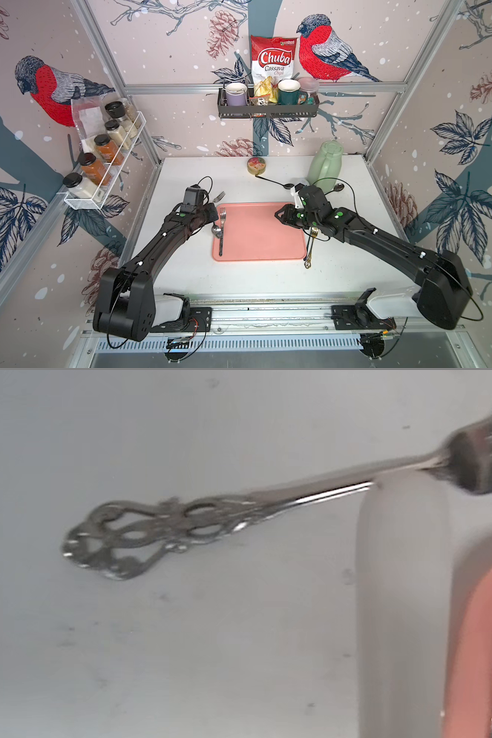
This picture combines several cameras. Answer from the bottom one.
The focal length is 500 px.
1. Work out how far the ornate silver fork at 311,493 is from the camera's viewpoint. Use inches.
Roughly 7.7 inches from the viewpoint.
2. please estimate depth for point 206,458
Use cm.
20.3 centimeters from the camera.
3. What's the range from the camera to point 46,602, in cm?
19.4 centimeters, roughly.
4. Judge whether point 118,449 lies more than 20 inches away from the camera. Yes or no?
No.
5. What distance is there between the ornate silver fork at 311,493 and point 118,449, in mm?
It comes to 68 millimeters.
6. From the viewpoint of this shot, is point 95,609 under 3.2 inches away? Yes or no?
No.
